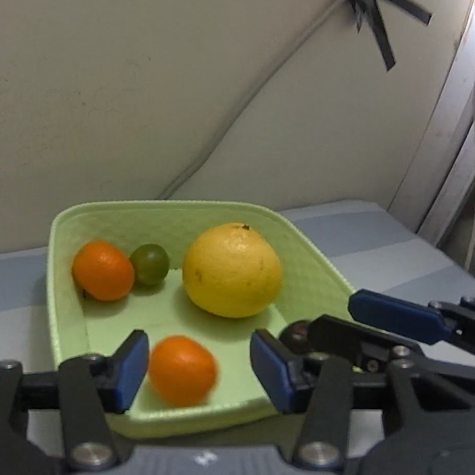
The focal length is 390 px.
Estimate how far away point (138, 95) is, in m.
0.271
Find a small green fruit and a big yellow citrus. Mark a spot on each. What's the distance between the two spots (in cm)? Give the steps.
Small green fruit: pixel (150, 262), depth ≈ 26.7 cm
Big yellow citrus: pixel (231, 270), depth ≈ 23.7 cm
Offset across the image ≈ 5.4 cm
Depth offset = 26.7 - 23.7 = 3.0 cm
Straight-line distance = sqrt(offset across the image^2 + depth offset^2) = sqrt(5.4^2 + 3.0^2) = 6.2 cm
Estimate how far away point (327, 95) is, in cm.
36.4
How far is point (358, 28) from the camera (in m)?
0.320
